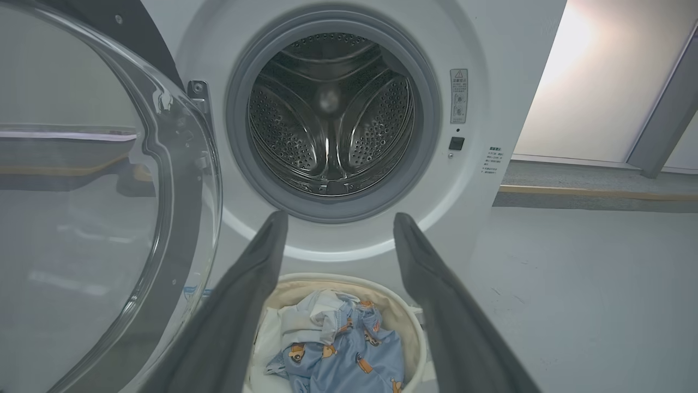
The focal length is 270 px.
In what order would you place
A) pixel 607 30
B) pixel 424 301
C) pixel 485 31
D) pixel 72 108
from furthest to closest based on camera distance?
pixel 607 30
pixel 485 31
pixel 72 108
pixel 424 301

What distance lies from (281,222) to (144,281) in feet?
1.005

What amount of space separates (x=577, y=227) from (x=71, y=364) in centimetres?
159.1

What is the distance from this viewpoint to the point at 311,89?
0.710 m

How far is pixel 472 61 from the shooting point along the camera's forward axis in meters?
0.383

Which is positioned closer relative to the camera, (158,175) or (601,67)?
(158,175)

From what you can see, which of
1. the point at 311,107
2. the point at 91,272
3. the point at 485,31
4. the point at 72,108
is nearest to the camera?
the point at 72,108

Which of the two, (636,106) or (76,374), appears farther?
(636,106)

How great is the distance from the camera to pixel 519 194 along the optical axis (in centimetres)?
127.7

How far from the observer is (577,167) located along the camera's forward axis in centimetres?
147.3

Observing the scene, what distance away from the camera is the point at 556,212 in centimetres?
127.1

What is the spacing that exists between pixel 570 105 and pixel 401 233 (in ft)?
5.811

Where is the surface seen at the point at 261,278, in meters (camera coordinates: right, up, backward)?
(-0.026, -0.027, -0.082)

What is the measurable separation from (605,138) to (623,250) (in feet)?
2.441

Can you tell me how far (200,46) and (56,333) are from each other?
34.6 cm

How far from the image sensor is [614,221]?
1.224 meters

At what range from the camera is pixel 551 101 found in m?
1.369

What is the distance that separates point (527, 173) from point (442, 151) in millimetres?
1190

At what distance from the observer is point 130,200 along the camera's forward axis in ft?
0.921

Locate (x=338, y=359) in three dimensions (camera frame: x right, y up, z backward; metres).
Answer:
(-0.011, -0.257, -0.403)

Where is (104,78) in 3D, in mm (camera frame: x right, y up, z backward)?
(-201, 92, -216)

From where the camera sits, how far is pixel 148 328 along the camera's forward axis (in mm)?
307

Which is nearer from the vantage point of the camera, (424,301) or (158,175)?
(424,301)
